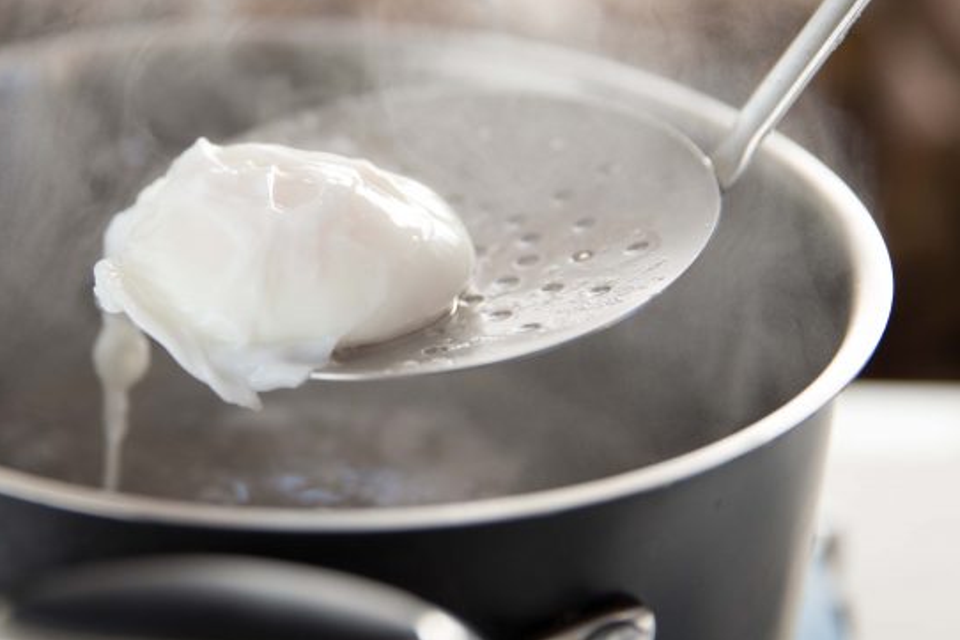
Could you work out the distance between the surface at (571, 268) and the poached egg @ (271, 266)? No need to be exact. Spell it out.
Six centimetres.
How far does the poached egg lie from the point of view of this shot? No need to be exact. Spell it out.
Forty-seven centimetres.
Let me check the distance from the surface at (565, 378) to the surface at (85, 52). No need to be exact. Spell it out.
Fifteen centimetres.
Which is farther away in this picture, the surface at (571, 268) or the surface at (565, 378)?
The surface at (565, 378).
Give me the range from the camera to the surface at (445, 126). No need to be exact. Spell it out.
Fifty-four centimetres.
